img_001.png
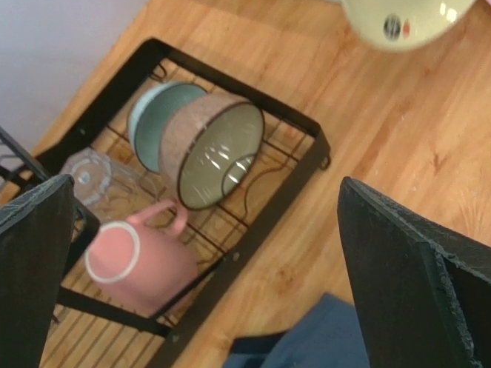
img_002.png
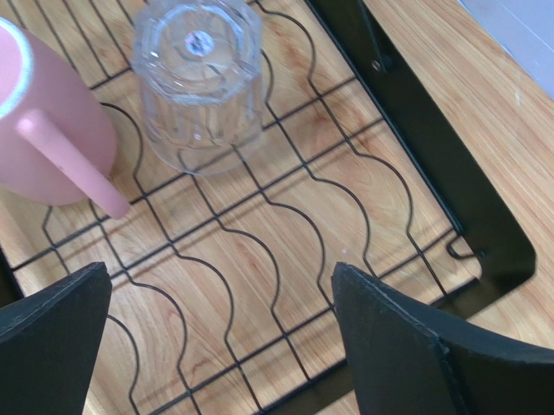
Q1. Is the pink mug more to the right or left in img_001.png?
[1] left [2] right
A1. [1] left

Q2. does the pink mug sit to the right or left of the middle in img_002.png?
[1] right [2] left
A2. [2] left

